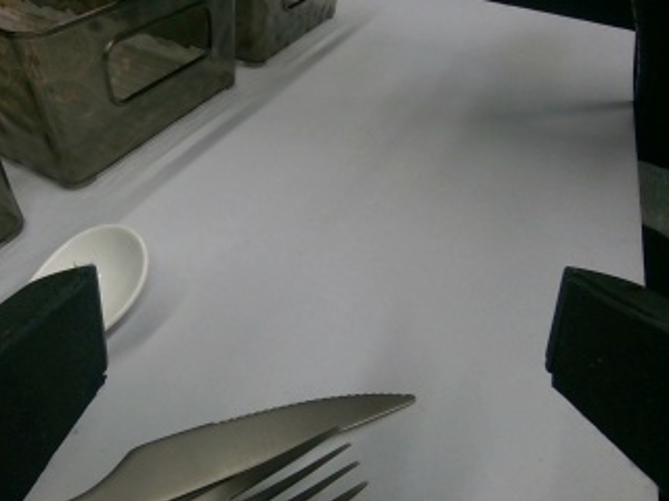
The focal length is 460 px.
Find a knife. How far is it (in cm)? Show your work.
Location: (175, 466)
Endpoints: (232, 420), (248, 468)
Apparent span = sqrt((248 - 232)**2 + (468 - 420)**2) = 51 px
Physical span ~ 1.6 cm
Depth = focal length * physical span / apparent span = 460 * 1.6 / 51 = 14.4 cm
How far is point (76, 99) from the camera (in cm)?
20.5
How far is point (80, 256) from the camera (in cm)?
18.3
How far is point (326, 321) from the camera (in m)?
0.186
